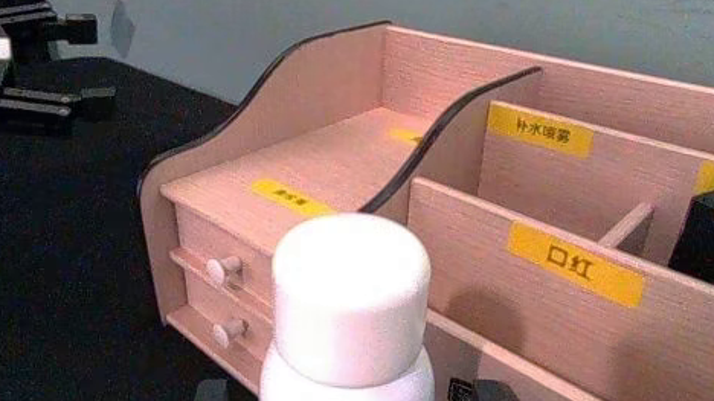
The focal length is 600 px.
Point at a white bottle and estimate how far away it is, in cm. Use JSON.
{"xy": [347, 377], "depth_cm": 13.0}
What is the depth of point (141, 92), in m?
0.70
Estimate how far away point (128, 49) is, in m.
0.80
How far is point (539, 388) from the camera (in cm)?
17.6
